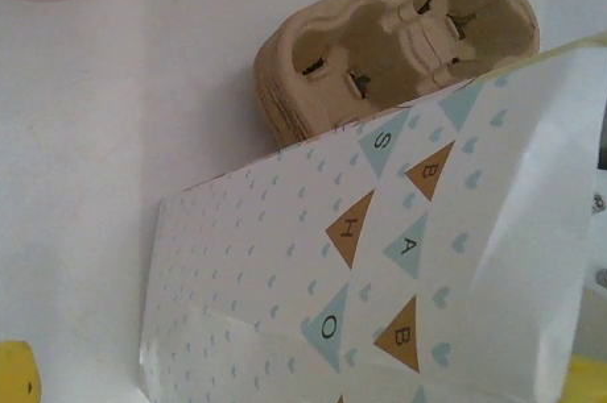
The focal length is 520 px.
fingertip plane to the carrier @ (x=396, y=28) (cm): 26
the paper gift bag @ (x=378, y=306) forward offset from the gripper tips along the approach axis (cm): 1
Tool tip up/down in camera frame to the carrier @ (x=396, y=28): up
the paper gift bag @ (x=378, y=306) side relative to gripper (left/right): right
